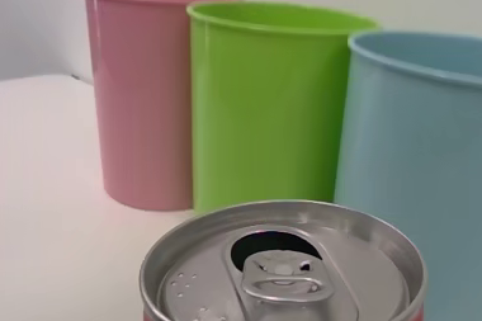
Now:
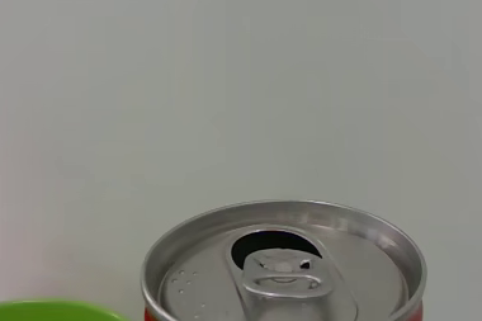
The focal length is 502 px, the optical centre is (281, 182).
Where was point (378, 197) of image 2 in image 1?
out of view
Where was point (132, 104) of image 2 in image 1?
out of view
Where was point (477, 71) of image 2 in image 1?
out of view
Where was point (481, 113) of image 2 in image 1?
out of view
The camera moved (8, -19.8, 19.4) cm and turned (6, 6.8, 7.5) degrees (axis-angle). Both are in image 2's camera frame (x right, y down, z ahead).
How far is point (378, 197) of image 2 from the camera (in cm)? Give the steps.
Same point in image 1: out of view, so can't triangulate
Depth by eye ≈ 29.8 cm
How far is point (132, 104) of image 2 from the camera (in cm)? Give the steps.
Same point in image 1: out of view, so can't triangulate
Depth by eye ≈ 36.1 cm
